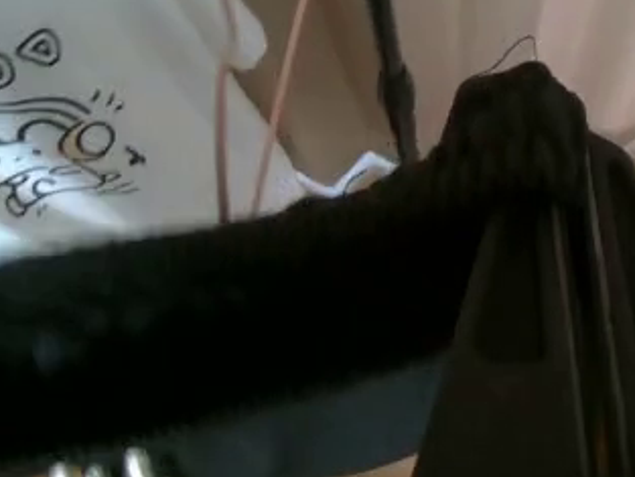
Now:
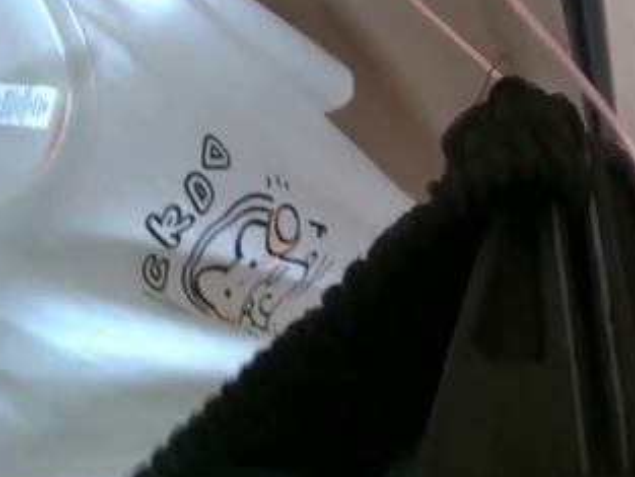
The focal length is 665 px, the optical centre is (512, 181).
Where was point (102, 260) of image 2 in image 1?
out of view
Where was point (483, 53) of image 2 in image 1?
out of view
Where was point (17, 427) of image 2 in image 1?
out of view
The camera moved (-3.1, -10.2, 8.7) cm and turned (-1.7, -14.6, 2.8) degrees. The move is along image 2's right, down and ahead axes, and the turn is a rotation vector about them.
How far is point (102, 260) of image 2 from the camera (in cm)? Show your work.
In image 1: out of view, so can't triangulate
Depth ≈ 47.9 cm
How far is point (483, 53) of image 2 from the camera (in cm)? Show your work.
In image 1: out of view, so can't triangulate
Depth ≈ 85.1 cm
